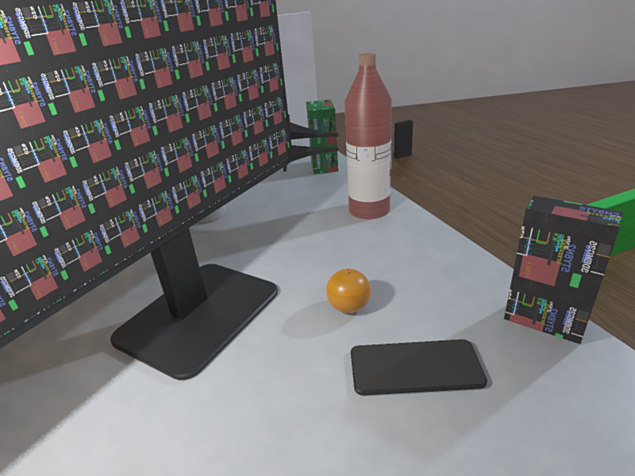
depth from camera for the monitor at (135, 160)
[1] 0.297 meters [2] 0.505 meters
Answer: 2
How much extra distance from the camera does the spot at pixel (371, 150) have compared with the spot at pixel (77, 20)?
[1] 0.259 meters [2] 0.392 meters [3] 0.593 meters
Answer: 2
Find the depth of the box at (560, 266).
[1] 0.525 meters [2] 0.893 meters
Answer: 1
